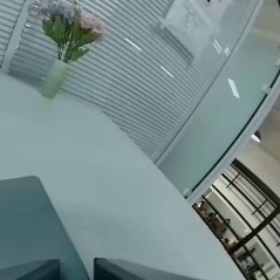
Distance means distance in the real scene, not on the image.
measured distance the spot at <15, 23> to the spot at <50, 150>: 58.9 cm
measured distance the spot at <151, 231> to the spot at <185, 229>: 9.8 cm
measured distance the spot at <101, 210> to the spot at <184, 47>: 99.5 cm
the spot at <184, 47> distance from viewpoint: 95.5 cm
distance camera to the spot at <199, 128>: 142.3 cm
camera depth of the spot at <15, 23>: 48.7 cm
